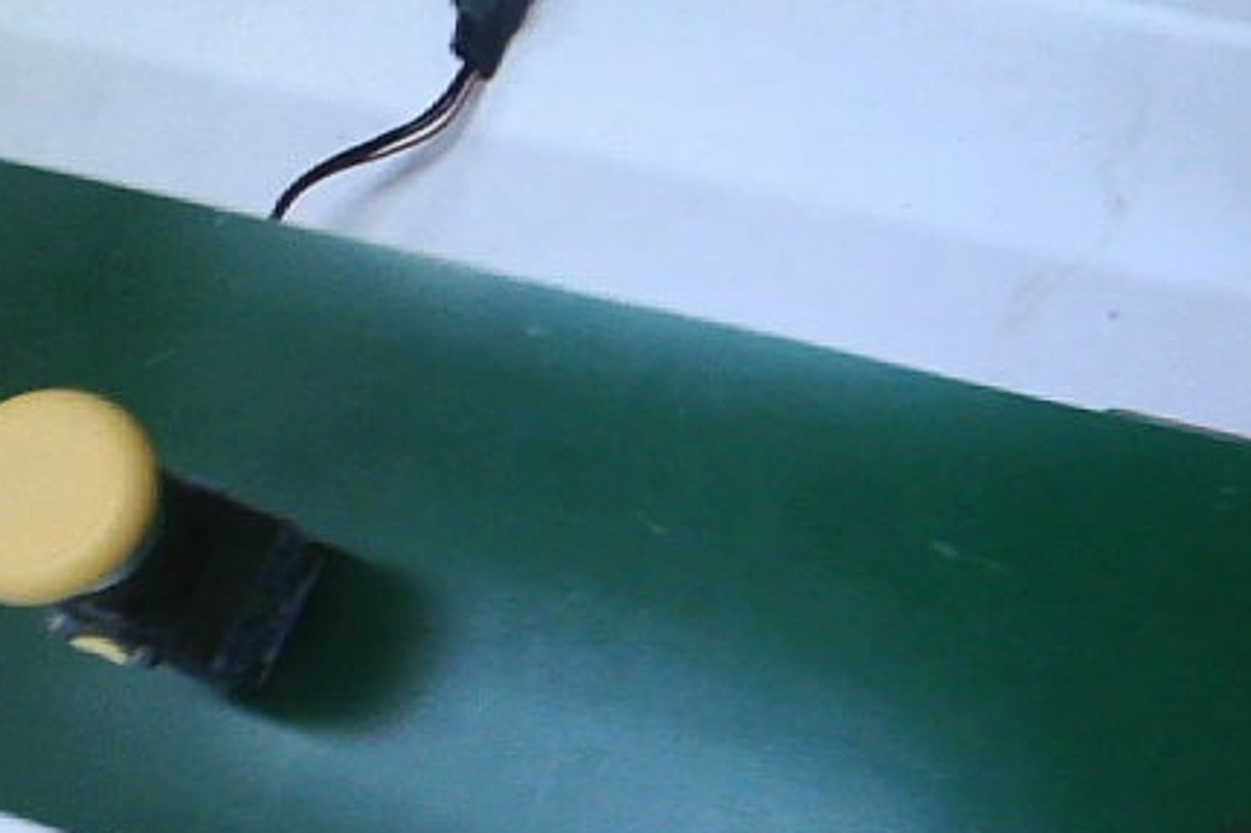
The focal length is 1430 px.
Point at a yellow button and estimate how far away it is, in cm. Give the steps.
Pixel: (44, 491)
Opposite edges: (44, 390), (44, 602)
Apparent size = 602 − 390 = 212 px
True size ≈ 3.7 cm
Distance = focal length × true size / apparent size = 1430 × 3.7 / 212 = 25.0 cm
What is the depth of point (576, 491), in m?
0.311
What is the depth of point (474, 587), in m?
0.307
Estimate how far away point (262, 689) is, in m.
0.303
